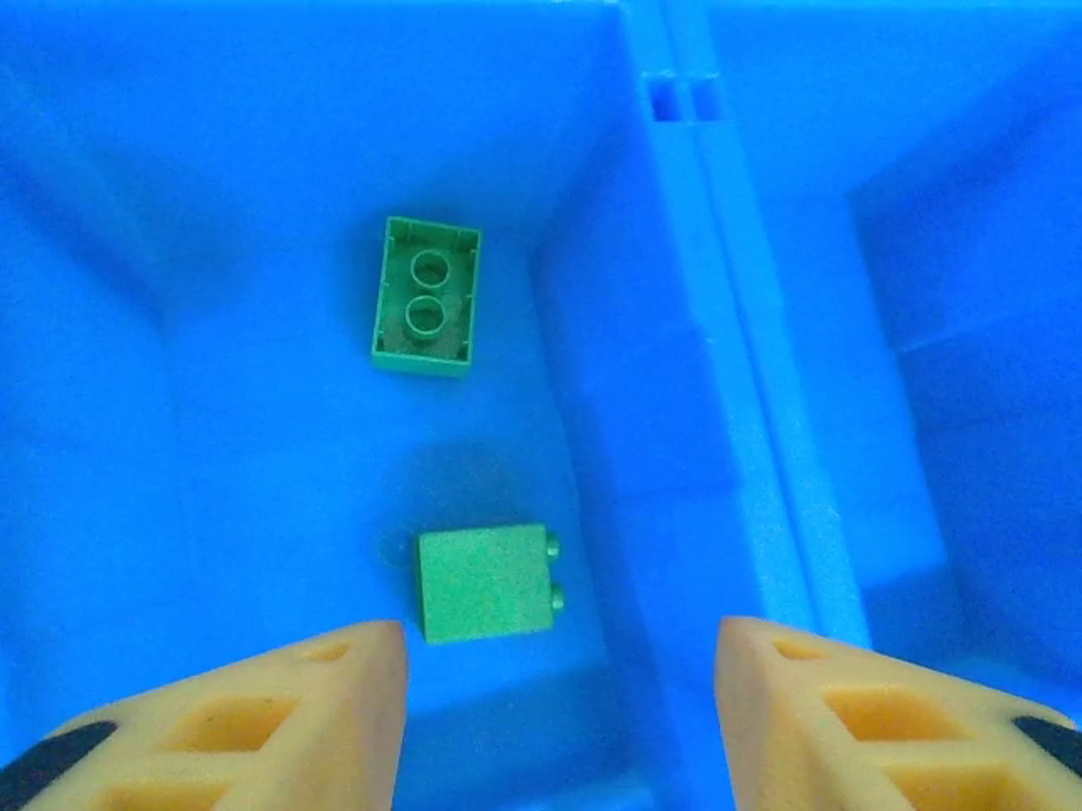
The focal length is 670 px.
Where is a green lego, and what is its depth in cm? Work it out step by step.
Location: (423, 333)
Edge pixels: (419, 372), (437, 226)
Span in the image = √((437 − 419)² + (372 − 226)²) = 147 px
Real span ≈ 4.8 cm
Distance = focal length × real span / span in the image = 670 × 4.8 / 147 = 21.9 cm
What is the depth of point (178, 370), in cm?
21.1
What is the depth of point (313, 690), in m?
0.070
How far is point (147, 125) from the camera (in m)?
0.159
